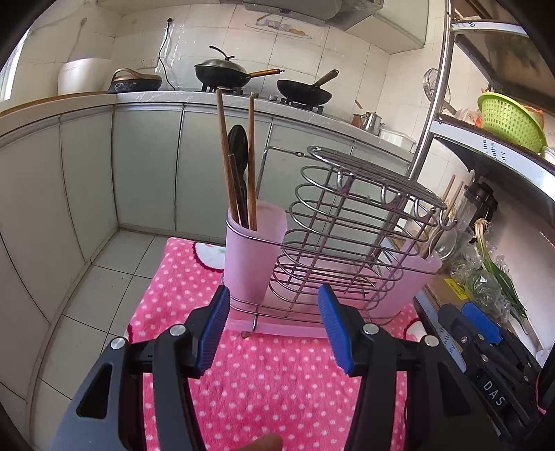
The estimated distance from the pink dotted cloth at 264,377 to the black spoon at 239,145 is 26.0cm.
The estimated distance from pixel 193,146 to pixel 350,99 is 113.7cm.
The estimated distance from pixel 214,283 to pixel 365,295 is 24.3cm.
